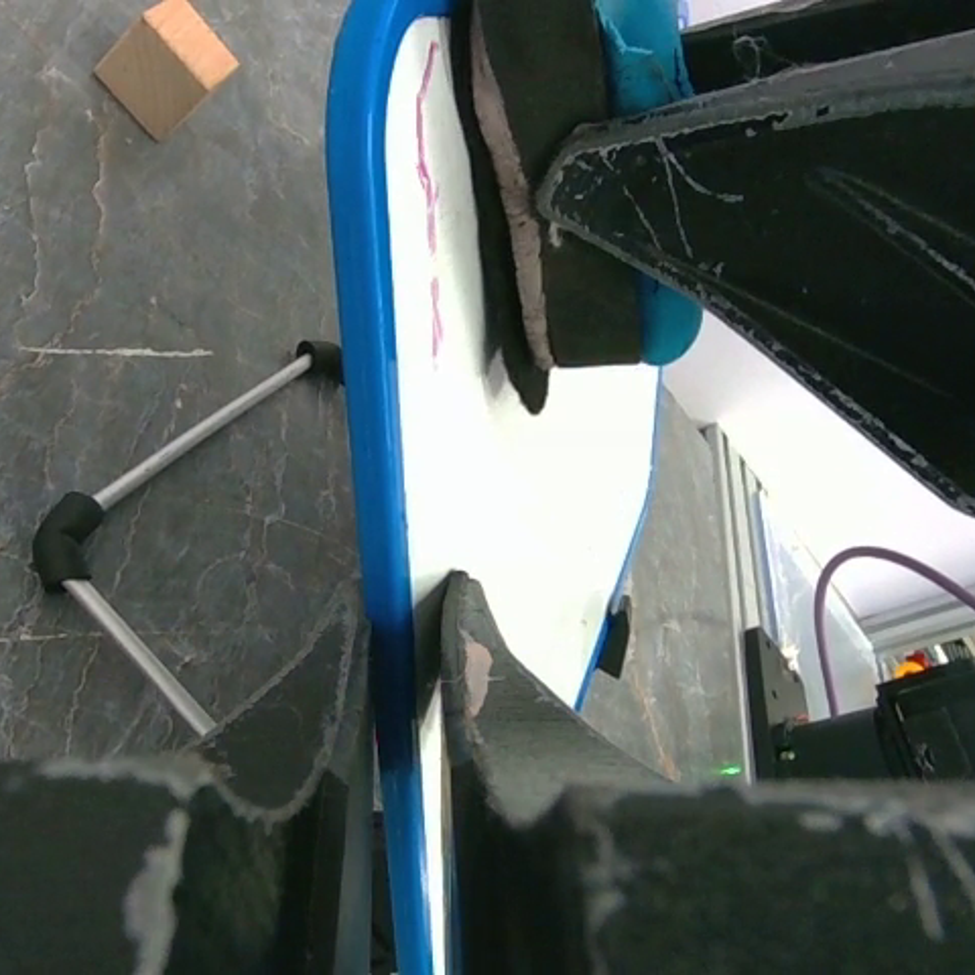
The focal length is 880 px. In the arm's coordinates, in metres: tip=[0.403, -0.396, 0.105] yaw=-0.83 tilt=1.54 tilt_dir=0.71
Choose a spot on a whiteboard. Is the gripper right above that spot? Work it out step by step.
Whiteboard: pixel (521, 508)
Where the gripper would land: (406, 599)
Gap right in the image ~ 0.017 m
Gap up in the image ~ 0.021 m
Image right, in the arm's axes = (cos(yaw), sin(yaw)) = (cos(-0.83), sin(-0.83)) = (0.675, -0.738)
Image up, in the arm's axes = (-sin(yaw), cos(yaw)) = (0.738, 0.675)
Move = gap right * image right + gap up * image up = 0.017 * (0.675, -0.738) + 0.021 * (0.738, 0.675) = (0.027, 0.002) m
Target = tip + move = (0.403, -0.396) + (0.027, 0.002) = (0.430, -0.394) m
Distance to move = sqrt(0.027**2 + 0.002**2) = 0.027 m
Lined up (within 0.02 m)? 0.027 >= 0.02, so no
